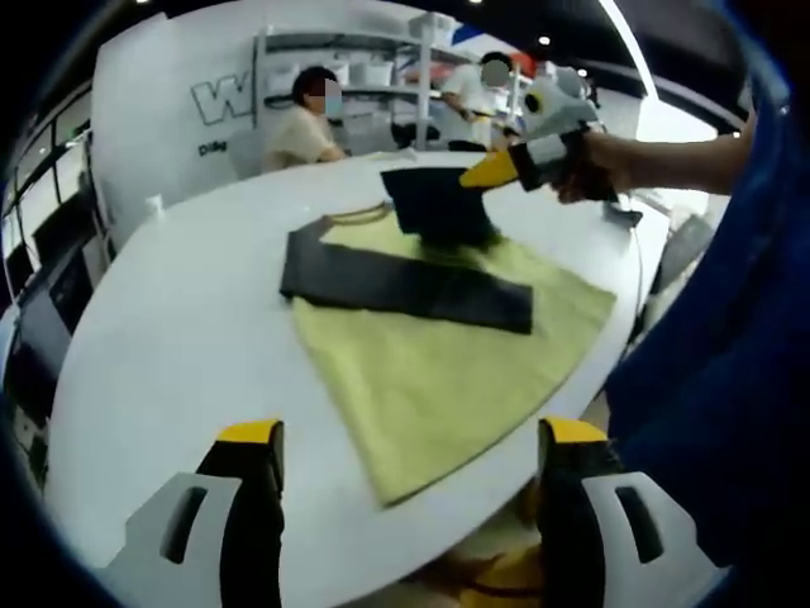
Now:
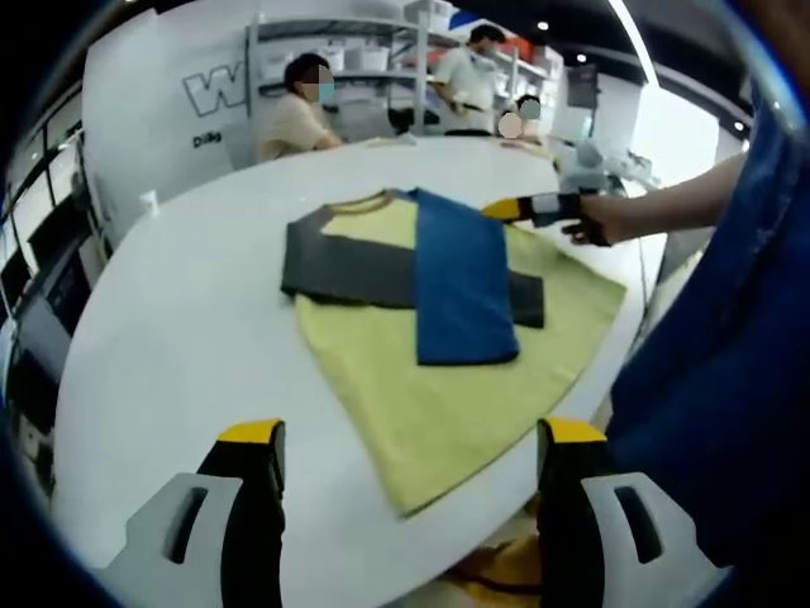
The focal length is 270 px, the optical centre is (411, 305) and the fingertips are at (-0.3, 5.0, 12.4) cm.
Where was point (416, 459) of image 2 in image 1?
[400, 453]
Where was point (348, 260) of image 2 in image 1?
[345, 267]
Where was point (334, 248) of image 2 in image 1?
[333, 256]
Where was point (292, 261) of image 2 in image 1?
[292, 267]
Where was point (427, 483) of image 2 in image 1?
[410, 476]
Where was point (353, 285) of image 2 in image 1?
[349, 290]
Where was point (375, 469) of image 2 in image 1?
[361, 463]
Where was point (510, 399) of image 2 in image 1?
[495, 400]
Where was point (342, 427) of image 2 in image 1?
[333, 423]
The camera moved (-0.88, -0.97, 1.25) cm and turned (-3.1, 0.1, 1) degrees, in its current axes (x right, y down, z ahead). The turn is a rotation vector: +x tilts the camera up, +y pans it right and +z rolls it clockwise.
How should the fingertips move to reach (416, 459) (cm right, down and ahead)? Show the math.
Match in image 1: (400, 453)
Lens distortion: too large to triangulate
Estimated depth ≈ 15.8 cm
Right of the camera ≈ 0.3 cm
Down from the camera ≈ 10.1 cm
From the fingertips = (right, down, depth) − fingertips = (0.3, 10.1, 15.8) − (-0.3, 5.0, 12.4) = (0.6, 5.1, 3.4) cm
Between the fingers? no
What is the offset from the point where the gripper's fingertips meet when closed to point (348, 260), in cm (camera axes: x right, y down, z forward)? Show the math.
Match in image 1: (345, 267)
Lens distortion: small
With the camera's turn undone = (345, 267) rotated by (3.1, -0.1, -1) degrees = (343, 253)
Parallax in y = 253 − 260 = -7 px, too small to triangulate
Estimated depth ≈ 31.5 cm
Right of the camera ≈ -7.5 cm
Down from the camera ≈ -5.4 cm
From the fingertips = (right, down, depth) − fingertips = (-7.5, -5.4, 31.5) − (-0.3, 5.0, 12.4) = (-7.2, -10.4, 19.1) cm
Between the fingers? no
